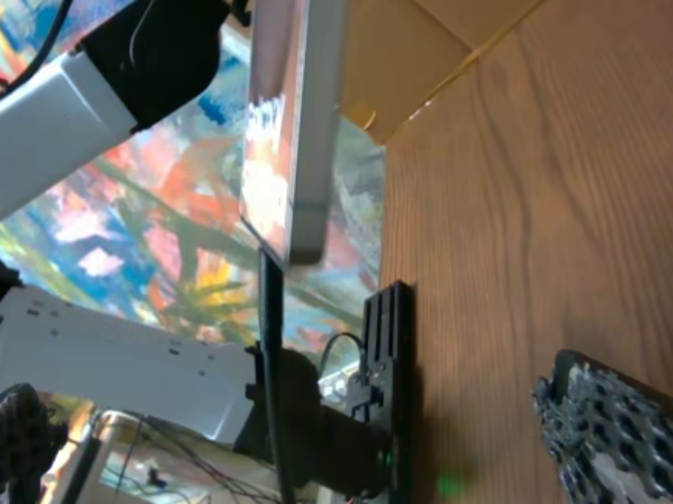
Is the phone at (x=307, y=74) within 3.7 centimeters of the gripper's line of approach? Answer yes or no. No.
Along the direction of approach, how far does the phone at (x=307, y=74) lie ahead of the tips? Around 1.0 inches to go.
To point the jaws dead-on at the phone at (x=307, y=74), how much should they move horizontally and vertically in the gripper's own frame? It's 0.2 inches to the right and 2.3 inches up.
